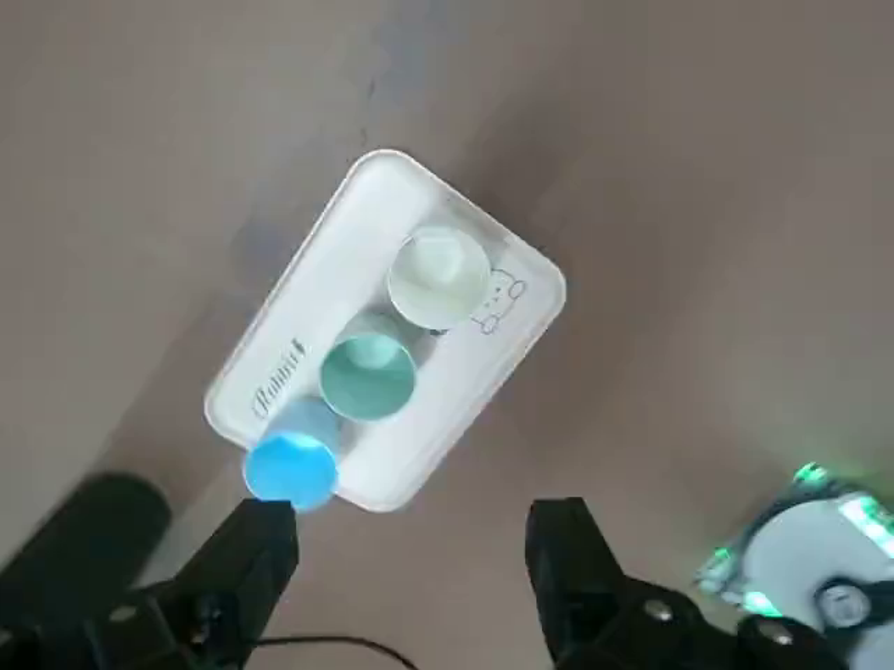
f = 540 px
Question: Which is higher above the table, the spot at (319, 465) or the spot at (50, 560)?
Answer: spot at (50, 560)

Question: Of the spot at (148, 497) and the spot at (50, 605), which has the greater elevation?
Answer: spot at (50, 605)

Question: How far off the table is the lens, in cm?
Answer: 47.0

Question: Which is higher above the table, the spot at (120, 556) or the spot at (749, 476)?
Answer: spot at (120, 556)

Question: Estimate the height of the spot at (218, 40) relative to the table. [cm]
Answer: 0.0

